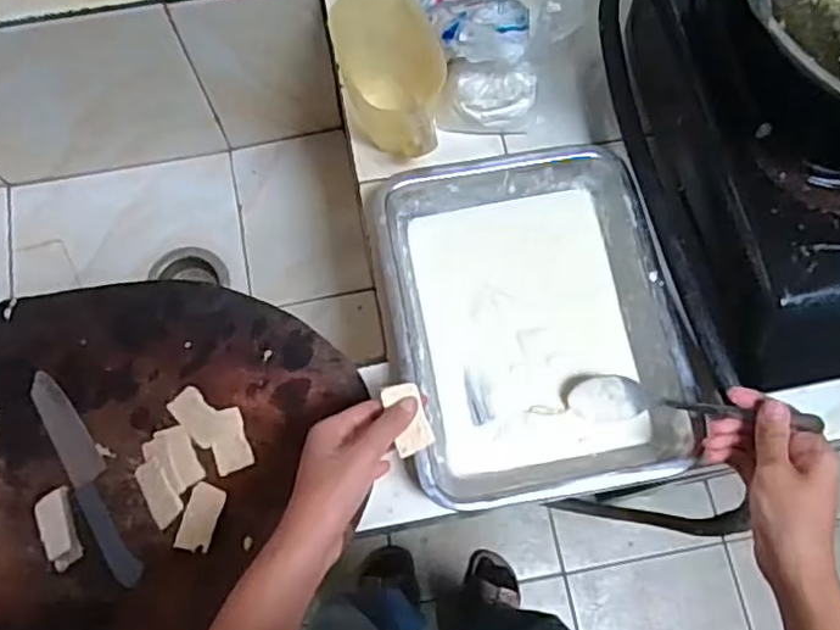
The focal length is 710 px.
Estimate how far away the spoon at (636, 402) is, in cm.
53.5
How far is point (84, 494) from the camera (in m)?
0.525
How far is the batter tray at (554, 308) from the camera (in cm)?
58.1
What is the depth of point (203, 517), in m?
0.526
